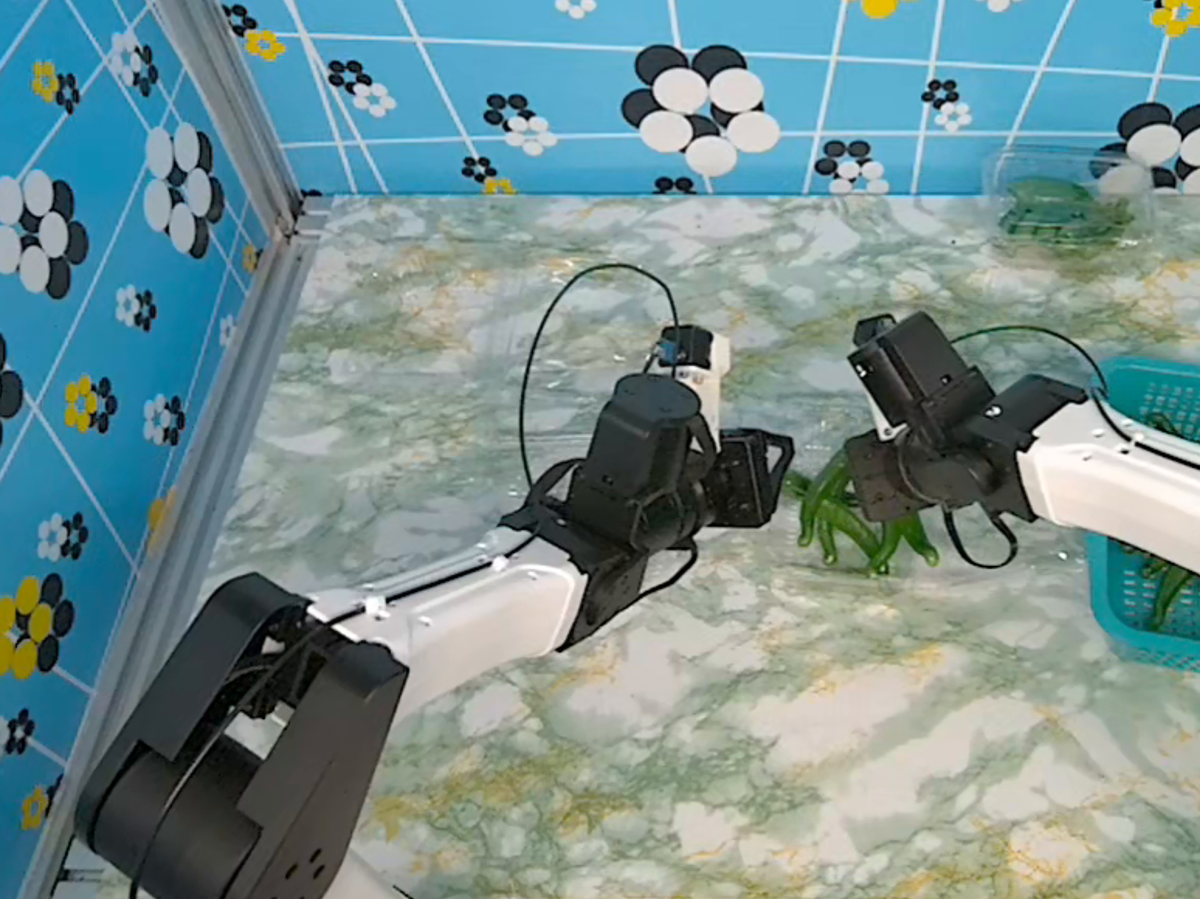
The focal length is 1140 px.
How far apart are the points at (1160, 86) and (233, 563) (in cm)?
97.7
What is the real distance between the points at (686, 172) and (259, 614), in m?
0.822
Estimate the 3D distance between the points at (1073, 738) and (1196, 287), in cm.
49.3
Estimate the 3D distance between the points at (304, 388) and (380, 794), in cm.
39.7
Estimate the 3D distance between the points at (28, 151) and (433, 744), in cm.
54.4
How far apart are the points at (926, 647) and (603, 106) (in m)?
0.618
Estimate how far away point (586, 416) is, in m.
1.058
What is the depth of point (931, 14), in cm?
108.9
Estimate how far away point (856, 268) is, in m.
1.176
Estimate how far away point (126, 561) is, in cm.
98.8
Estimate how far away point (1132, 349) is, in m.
1.115
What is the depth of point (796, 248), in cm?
119.6
